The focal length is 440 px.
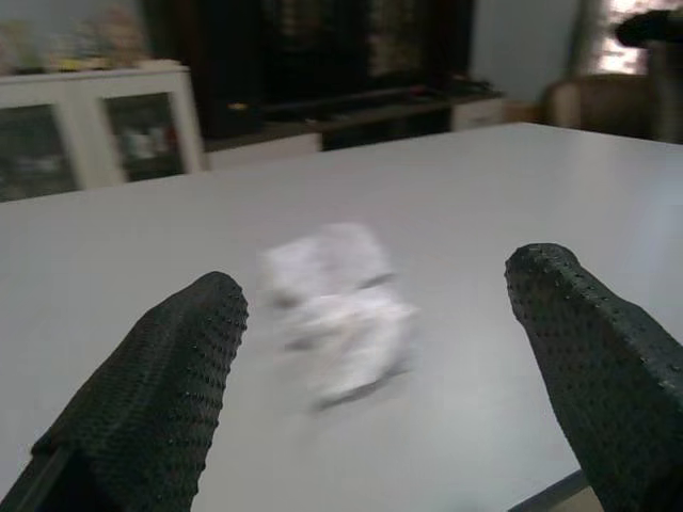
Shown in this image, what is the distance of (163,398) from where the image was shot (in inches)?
2.46

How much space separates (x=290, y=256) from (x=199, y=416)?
0.260 m

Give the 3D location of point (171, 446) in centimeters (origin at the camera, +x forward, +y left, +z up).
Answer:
(6.4, 2.6, -2.8)

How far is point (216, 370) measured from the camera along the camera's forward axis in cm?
8.3

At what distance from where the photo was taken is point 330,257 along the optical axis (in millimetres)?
340

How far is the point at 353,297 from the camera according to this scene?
31.1 cm

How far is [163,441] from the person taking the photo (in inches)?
2.43

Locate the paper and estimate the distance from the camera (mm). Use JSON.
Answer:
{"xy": [336, 309], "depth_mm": 302}

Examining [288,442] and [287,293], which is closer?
[288,442]

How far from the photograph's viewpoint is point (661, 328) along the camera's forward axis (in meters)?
0.065

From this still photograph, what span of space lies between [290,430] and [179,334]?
0.533 feet

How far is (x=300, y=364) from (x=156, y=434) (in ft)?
0.654

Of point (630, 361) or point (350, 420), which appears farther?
point (350, 420)

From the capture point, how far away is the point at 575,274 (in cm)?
8.0

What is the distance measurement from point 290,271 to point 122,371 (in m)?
0.265

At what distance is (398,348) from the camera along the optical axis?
0.864 ft

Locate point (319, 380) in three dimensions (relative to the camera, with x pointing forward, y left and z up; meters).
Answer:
(0.243, 0.014, -0.070)
